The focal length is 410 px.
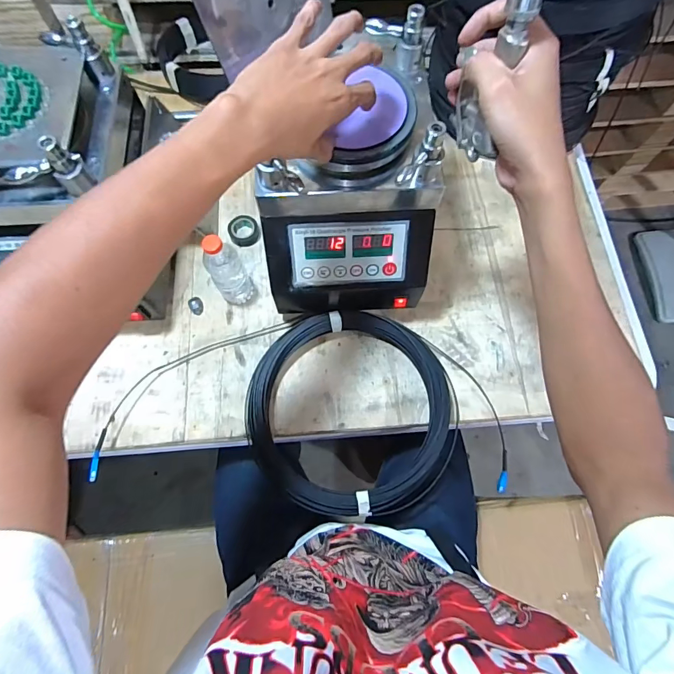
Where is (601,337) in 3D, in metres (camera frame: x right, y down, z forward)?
(0.213, 0.001, 0.332)

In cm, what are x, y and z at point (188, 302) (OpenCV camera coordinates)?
(-24.5, -5.6, 67.2)

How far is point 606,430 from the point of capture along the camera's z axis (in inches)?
13.04

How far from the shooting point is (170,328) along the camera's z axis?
66.2cm

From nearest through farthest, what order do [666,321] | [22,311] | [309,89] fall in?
1. [22,311]
2. [309,89]
3. [666,321]

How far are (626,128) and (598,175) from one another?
0.640 feet

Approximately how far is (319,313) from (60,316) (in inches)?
17.90

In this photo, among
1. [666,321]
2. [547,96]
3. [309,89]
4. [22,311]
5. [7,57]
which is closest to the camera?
[22,311]

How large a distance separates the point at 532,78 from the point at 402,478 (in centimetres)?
47.1

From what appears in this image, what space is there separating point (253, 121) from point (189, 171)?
0.233 ft

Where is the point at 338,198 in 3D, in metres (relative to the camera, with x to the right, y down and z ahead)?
(0.002, -0.237, 0.701)

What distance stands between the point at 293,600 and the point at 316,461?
1.080 m

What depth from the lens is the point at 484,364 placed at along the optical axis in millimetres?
652

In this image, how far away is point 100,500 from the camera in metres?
1.297

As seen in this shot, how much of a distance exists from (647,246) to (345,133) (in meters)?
1.628

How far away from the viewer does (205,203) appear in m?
0.298

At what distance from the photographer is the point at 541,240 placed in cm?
32.6

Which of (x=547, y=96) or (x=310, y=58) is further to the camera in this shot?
(x=310, y=58)

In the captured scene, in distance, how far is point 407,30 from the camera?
1.599 ft

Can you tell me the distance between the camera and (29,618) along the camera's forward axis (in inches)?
6.66

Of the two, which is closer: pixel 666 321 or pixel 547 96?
pixel 547 96

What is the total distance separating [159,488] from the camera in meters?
1.384
